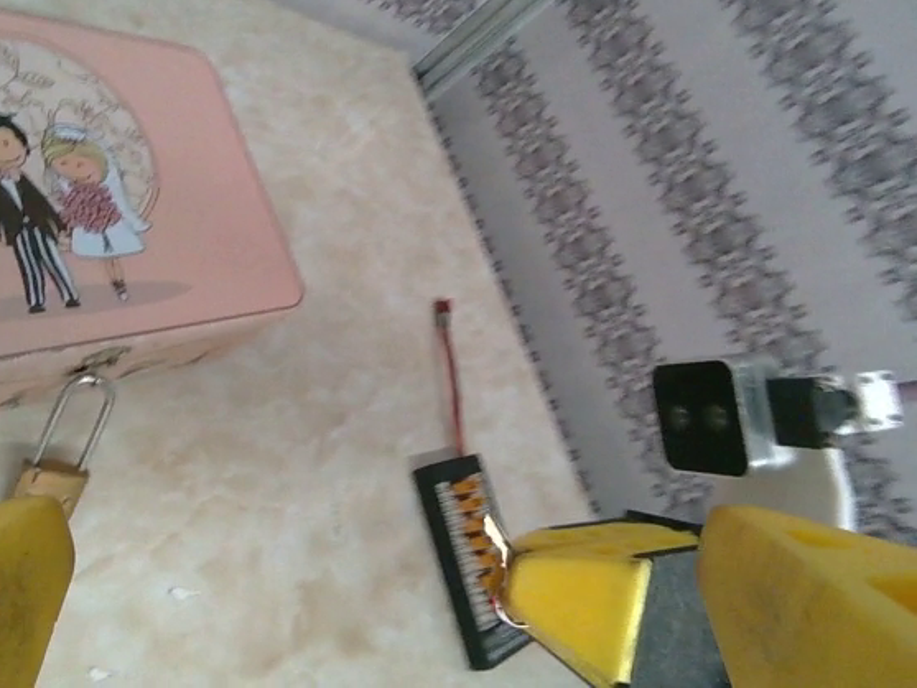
Prompt: i'm wondering: would 0.6 meters forward take the fingertips past the pink tin box at (193, 209)?
Options: Yes | No
Response: Yes

Prompt: In the camera image, which side of the pink tin box at (193, 209) is the hand on: right or left?
Options: left | right
Response: right

Prompt: Is it true that advancing the gripper 0.4 meters would make its fingertips undershoot the brass padlock at (58, 458)?
Options: Yes | No
Response: No

Prompt: Is the brass padlock at (58, 458) to be moved right or left in the image to line up with the gripper, which stays still?
Options: left | right
Response: right

Prompt: For the pink tin box at (193, 209) to reach the brass padlock at (58, 458), which vertical direction in the image does it need to move?
Options: down | up
Response: down

